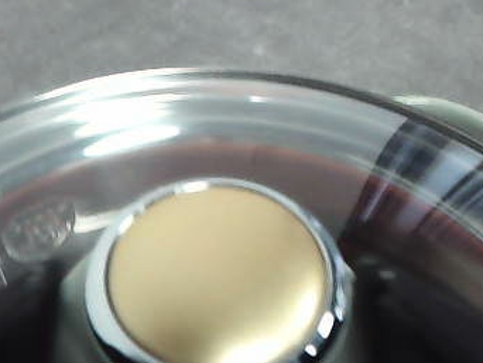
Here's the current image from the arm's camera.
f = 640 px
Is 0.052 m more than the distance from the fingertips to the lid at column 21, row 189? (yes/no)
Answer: No
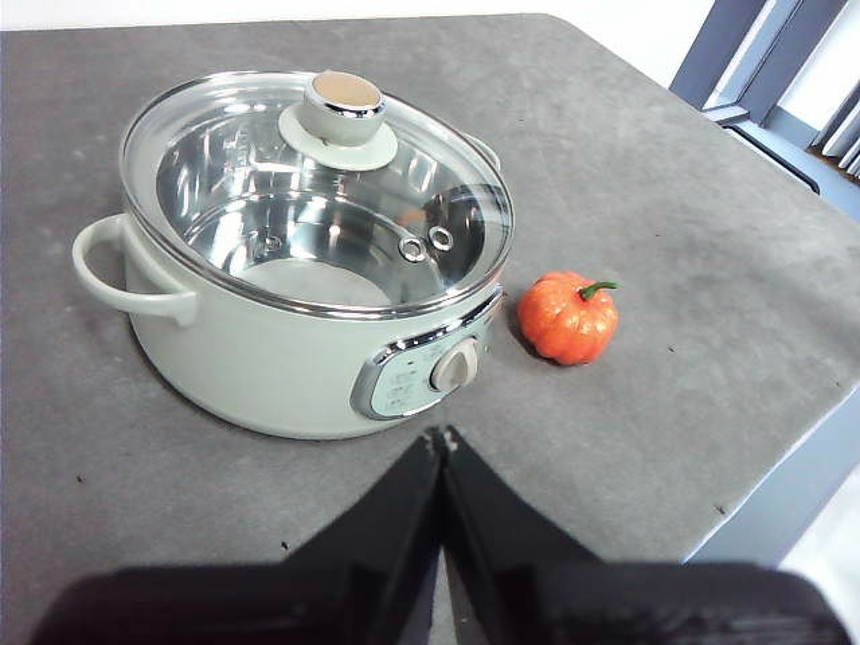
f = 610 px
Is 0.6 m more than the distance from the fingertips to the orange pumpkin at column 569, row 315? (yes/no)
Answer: Yes
